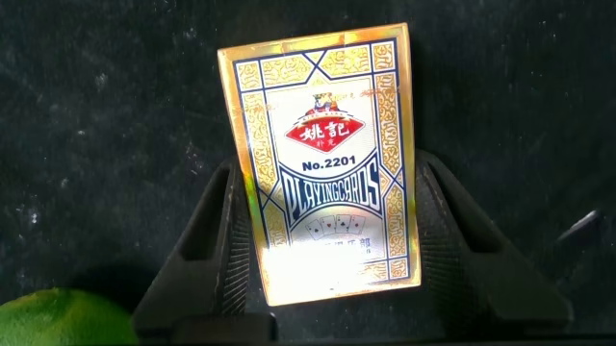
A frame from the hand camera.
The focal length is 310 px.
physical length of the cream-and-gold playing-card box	4 inches
